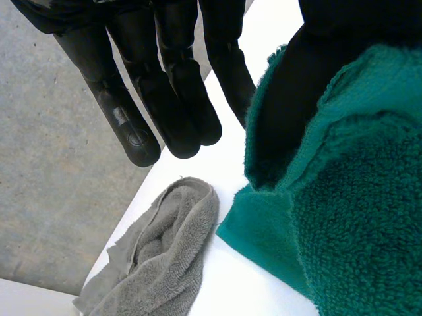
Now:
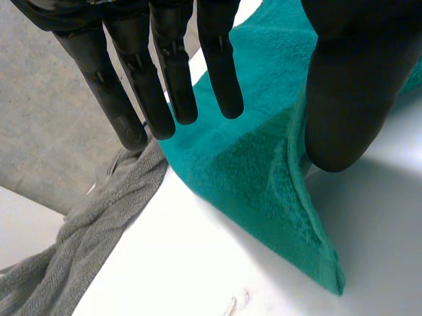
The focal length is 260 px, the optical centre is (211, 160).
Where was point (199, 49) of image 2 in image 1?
hidden
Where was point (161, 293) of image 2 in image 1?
out of view
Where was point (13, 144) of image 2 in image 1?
[7, 227]
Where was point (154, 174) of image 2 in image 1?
[194, 274]
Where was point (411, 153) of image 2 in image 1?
out of view
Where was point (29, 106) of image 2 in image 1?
[22, 184]
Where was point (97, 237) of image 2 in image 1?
out of view
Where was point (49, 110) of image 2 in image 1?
[45, 184]
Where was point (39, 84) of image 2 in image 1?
[32, 158]
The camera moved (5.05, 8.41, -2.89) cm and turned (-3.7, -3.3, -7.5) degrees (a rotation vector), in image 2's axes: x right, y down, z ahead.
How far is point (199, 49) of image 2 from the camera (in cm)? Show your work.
Same point in image 1: hidden, so can't triangulate
Depth by eye ≈ 64.9 cm
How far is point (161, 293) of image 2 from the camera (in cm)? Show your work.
Same point in image 1: out of view, so can't triangulate
Depth by eye ≈ 19.6 cm
